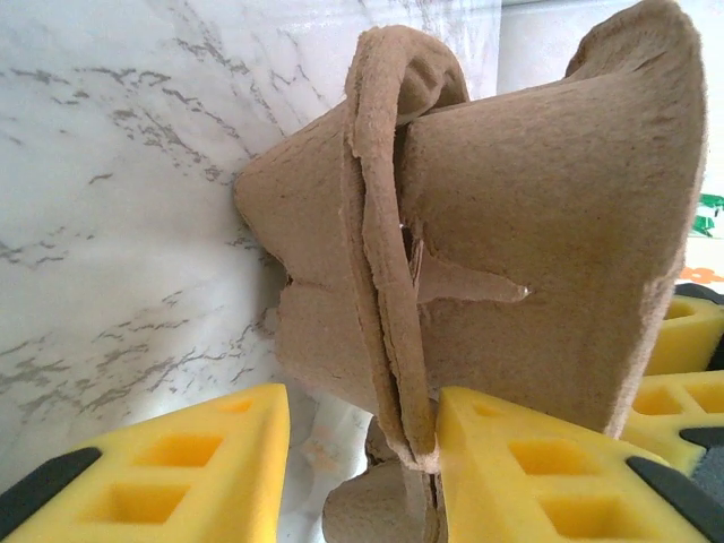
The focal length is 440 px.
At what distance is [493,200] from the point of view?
7.9 cm

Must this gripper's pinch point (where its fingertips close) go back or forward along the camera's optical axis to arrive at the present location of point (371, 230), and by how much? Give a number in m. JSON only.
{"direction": "back", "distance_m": 0.023}

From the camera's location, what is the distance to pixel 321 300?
105mm

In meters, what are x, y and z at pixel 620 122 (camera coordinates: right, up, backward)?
(0.040, 0.022, -0.067)

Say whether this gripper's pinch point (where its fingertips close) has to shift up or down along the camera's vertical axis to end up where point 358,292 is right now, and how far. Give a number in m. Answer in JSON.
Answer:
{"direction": "up", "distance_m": 0.026}

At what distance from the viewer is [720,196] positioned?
0.377 meters

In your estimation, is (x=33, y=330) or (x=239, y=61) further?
(x=239, y=61)

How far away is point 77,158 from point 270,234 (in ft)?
0.151

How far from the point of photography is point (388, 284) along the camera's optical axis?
73 millimetres

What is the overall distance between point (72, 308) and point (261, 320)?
58mm

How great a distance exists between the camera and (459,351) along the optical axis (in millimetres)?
93

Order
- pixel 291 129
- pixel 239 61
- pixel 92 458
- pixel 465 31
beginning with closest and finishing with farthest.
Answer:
1. pixel 92 458
2. pixel 239 61
3. pixel 291 129
4. pixel 465 31

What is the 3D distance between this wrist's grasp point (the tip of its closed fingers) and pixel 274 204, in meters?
0.050

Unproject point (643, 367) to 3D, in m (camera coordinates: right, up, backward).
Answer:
(0.045, -0.015, -0.070)

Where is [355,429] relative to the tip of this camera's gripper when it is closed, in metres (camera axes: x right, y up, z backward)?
(-0.003, -0.044, -0.110)

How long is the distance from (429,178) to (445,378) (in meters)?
0.043

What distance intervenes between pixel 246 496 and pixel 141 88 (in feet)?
0.247

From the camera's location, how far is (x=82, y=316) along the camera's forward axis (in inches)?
3.04

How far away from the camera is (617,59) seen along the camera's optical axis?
0.252 ft

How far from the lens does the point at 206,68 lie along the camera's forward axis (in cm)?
10.0

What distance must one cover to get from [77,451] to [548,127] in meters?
0.089

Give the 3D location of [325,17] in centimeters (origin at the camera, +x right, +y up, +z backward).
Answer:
(-1.2, 8.5, -14.8)

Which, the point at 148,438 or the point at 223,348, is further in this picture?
the point at 223,348

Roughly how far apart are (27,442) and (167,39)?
0.078m

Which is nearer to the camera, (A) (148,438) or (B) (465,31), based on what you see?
(A) (148,438)

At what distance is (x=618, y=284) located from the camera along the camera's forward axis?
6.9cm

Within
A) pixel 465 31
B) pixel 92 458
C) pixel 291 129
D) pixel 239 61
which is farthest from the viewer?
pixel 465 31
